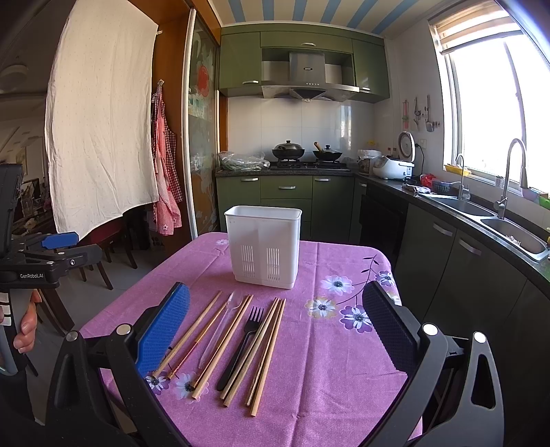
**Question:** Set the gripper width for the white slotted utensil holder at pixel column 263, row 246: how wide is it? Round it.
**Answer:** Roughly 14 centimetres.

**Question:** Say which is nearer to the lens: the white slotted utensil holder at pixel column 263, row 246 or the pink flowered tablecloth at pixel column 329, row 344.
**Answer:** The pink flowered tablecloth.

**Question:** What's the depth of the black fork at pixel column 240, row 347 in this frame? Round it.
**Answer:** Roughly 29 centimetres.

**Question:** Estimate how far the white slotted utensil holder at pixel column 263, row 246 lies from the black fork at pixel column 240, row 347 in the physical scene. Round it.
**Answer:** Roughly 19 centimetres.

